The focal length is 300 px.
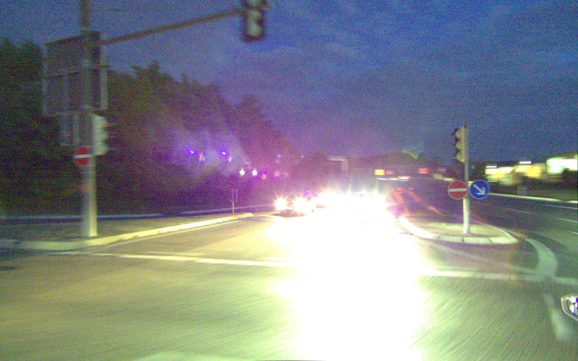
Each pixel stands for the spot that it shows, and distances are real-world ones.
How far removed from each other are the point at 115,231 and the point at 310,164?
63612 mm

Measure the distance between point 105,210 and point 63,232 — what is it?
47.4ft

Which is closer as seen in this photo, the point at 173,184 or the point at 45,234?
the point at 45,234

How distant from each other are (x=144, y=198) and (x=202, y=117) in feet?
34.2

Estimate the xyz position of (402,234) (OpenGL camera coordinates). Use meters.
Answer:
(3.94, -1.76, -10.46)

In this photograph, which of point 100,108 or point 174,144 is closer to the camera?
point 100,108

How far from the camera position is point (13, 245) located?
8.11 m

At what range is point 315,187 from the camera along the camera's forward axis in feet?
206

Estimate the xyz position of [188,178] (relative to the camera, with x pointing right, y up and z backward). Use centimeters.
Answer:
(-1007, 43, -2907)

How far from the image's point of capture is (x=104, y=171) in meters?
22.8

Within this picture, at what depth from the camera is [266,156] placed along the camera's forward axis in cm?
3978

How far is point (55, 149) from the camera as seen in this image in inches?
820

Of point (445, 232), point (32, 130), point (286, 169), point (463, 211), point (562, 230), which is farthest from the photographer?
point (286, 169)

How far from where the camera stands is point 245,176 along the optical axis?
36.0m

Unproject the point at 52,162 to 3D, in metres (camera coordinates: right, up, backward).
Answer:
(-19.62, 1.56, -24.38)

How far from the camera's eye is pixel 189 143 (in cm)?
2950

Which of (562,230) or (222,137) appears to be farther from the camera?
(222,137)

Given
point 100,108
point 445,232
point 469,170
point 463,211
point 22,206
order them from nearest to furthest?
point 100,108, point 445,232, point 463,211, point 22,206, point 469,170

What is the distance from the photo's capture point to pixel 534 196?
28.0m

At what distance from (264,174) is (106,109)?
29.0m

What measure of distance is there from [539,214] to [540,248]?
399 inches

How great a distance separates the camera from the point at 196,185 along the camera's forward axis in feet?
95.3

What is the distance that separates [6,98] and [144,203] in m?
15.6
